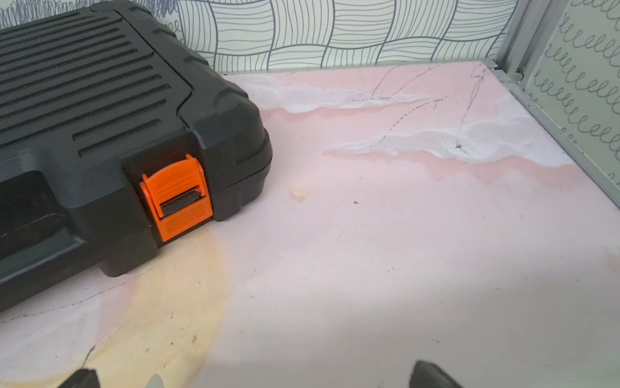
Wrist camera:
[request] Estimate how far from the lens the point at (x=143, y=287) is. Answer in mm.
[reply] 200mm, roughly.
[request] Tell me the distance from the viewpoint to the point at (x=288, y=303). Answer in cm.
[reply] That's 20.4cm.
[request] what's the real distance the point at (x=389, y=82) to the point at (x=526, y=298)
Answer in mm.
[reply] About 235mm, straight-line.
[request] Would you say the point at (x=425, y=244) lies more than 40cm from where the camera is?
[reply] nope
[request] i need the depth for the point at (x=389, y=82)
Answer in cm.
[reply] I'd estimate 38.0cm.
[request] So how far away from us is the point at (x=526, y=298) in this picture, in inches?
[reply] The depth is 8.7in.
